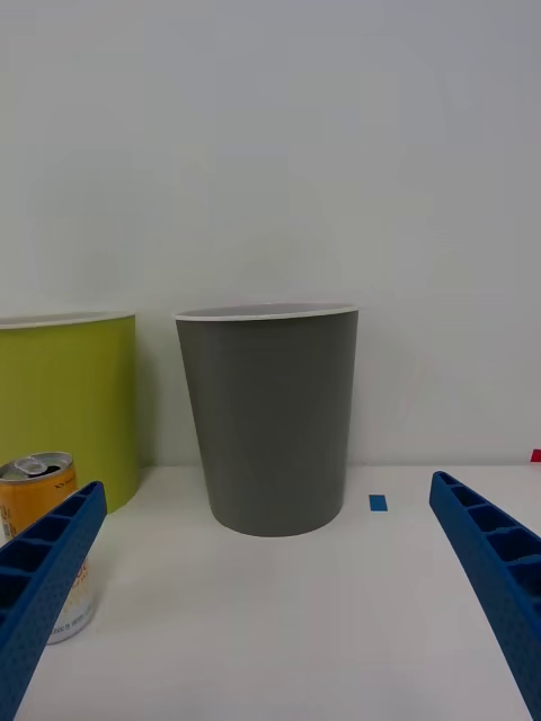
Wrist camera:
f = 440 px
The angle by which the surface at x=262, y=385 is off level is 81 deg.
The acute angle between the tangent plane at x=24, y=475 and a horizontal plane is 4 deg.
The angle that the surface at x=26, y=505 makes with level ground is 88 deg.
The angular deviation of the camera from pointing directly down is 80 deg.
